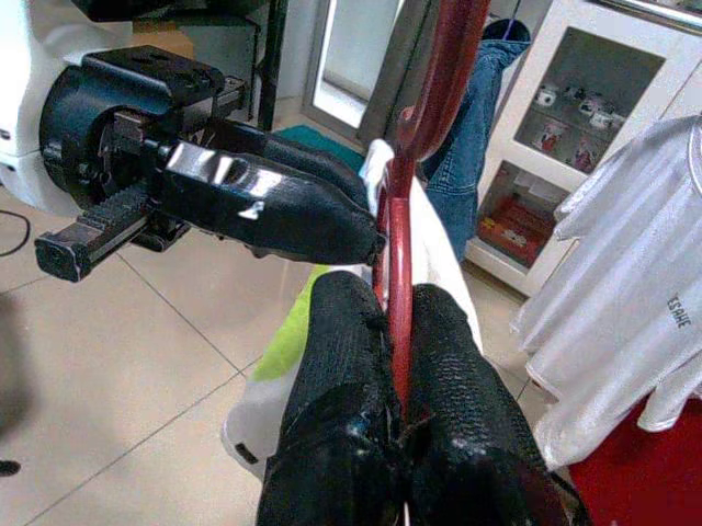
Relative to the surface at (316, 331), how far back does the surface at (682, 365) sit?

approx. 49.0 centimeters

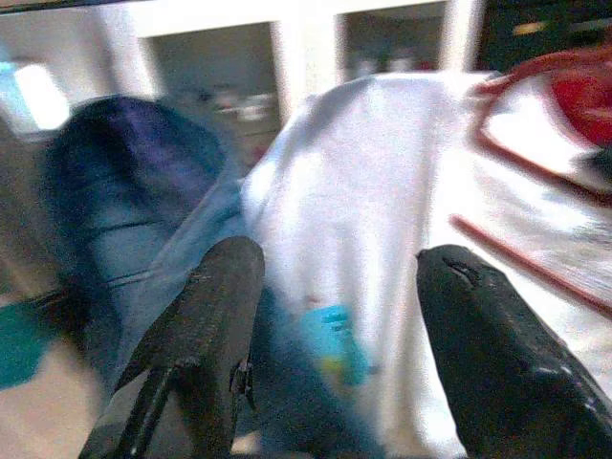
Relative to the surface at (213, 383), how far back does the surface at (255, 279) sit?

approx. 2.8 centimeters

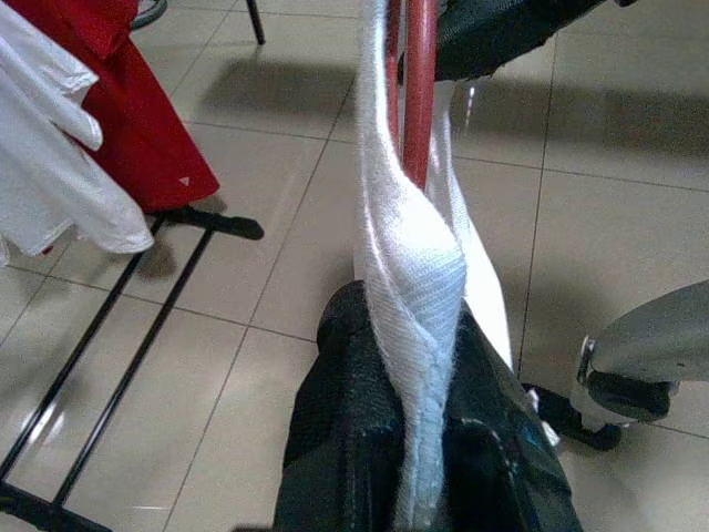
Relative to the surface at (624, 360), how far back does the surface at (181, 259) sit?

approx. 55.2 centimeters

